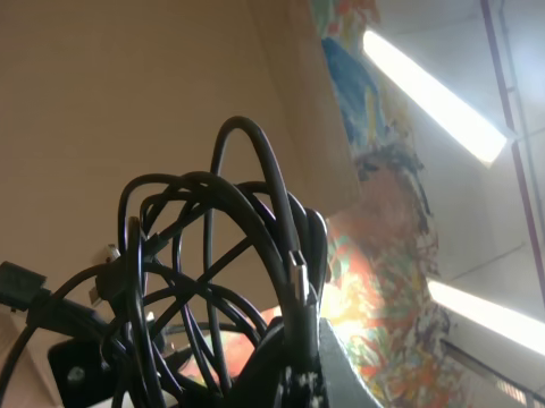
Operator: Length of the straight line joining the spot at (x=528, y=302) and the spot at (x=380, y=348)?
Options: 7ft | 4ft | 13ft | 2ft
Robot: 4ft
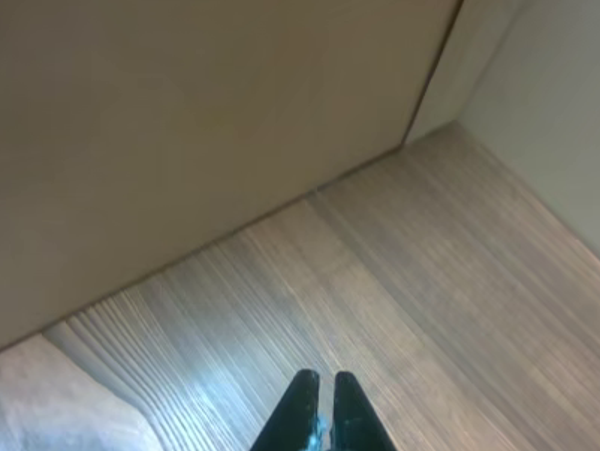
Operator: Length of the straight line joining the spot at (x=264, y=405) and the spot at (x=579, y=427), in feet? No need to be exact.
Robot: 1ft
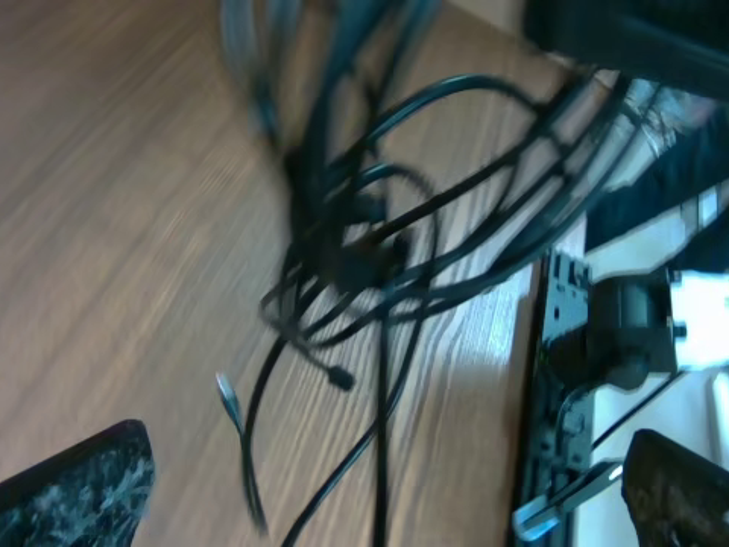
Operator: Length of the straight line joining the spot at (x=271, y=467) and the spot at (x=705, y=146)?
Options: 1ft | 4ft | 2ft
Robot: 4ft
